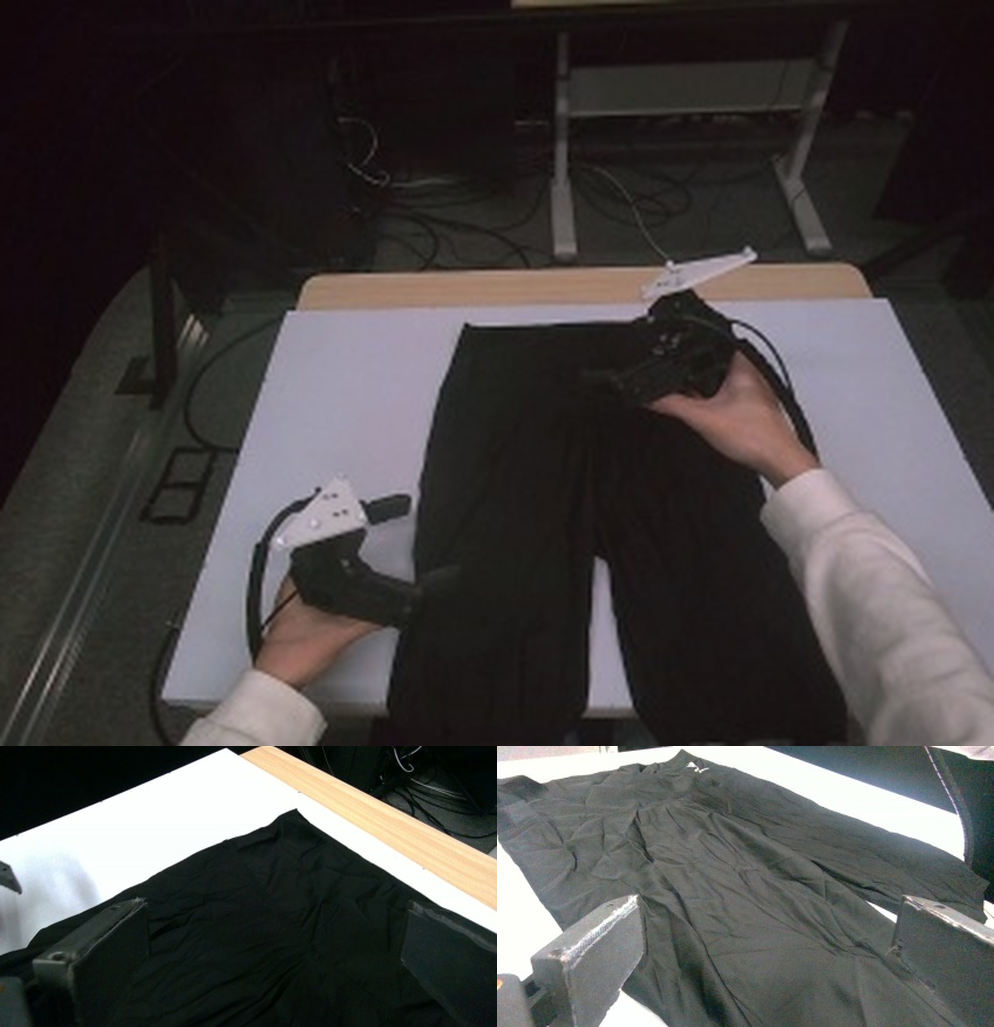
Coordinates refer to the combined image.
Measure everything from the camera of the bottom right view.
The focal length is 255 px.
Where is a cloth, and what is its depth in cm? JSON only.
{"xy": [743, 922], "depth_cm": 19.1}
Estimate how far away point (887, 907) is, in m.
0.24
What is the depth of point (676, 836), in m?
0.26
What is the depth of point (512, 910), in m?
0.17
